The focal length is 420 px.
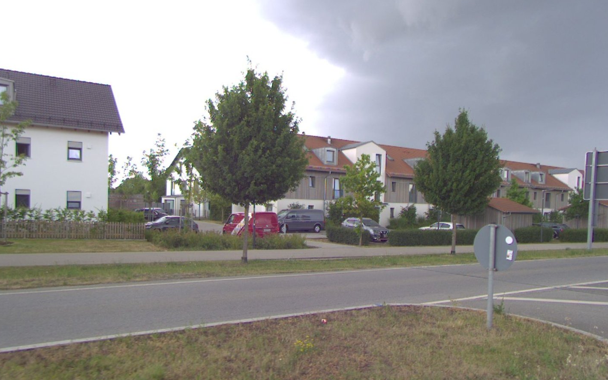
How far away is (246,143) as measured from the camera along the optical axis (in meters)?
13.5

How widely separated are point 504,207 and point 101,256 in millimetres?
32439

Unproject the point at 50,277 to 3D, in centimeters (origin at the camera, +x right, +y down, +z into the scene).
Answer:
(-540, 179, 846)

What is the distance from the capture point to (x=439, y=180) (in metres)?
21.3

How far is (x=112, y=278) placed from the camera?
8543mm

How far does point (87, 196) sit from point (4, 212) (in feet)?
18.8

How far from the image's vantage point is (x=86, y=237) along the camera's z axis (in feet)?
64.7

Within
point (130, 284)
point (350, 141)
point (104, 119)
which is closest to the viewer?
point (130, 284)

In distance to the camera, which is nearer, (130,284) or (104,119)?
(130,284)

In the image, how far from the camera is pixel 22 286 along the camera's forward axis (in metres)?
7.44

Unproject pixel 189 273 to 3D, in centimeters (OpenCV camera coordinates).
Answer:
(-272, 190, 975)

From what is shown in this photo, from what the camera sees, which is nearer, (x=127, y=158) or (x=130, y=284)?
(x=130, y=284)

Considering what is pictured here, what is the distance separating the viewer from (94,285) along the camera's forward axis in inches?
309

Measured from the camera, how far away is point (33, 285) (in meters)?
7.56

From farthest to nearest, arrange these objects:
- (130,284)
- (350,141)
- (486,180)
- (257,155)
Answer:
1. (350,141)
2. (486,180)
3. (257,155)
4. (130,284)

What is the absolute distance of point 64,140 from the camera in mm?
24287

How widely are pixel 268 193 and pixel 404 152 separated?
144 feet

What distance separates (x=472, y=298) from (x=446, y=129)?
623 inches

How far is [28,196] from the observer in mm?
23230

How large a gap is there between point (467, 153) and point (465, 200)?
2183 mm

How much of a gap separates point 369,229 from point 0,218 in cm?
2249

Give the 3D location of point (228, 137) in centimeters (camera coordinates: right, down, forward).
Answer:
(-259, -173, 1427)

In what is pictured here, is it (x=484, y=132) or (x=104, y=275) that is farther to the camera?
(x=484, y=132)
